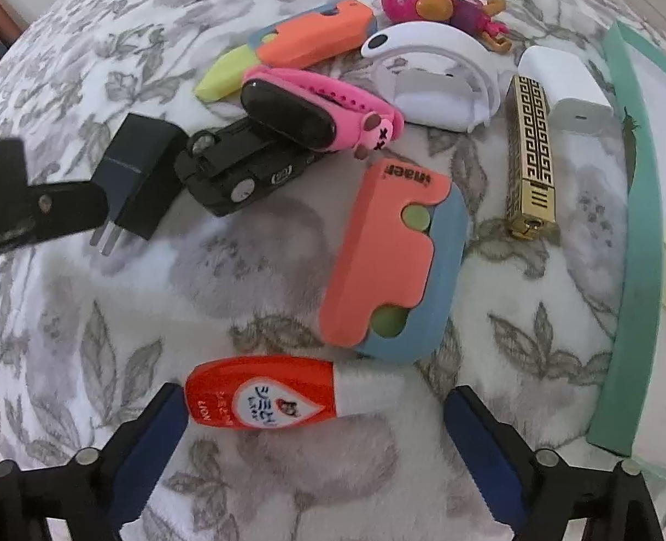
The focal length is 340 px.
Comparing how far the surface at 146,101 and the surface at 212,303 are from the camera, the farther is the surface at 146,101.
Of the surface at 344,499 and the surface at 329,74, the one sitting further away is the surface at 329,74.
The surface at 543,172 appears at a camera distance of 0.114 m.
Along the camera's viewing axis, the surface at 120,133 is 0.131 m out.
Looking through the camera, the surface at 455,356 is about 0.119 m away.
